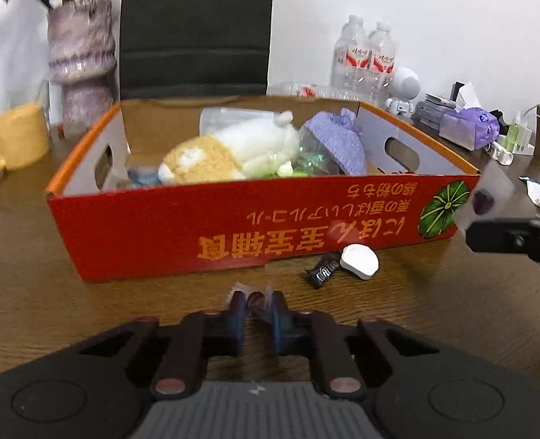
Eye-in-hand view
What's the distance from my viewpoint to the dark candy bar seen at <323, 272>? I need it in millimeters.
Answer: I'd say 198 millimeters.
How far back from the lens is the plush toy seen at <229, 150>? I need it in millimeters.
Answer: Roughly 226 millimeters from the viewpoint.
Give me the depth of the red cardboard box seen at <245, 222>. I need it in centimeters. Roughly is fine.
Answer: It's roughly 18 centimeters from the lens.
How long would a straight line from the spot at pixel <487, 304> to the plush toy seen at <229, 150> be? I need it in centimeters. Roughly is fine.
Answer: The distance is about 24 centimeters.
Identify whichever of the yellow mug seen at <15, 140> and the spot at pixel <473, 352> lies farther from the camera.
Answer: The yellow mug seen at <15, 140> is deeper.
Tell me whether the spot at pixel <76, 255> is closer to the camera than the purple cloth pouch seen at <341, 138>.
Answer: yes
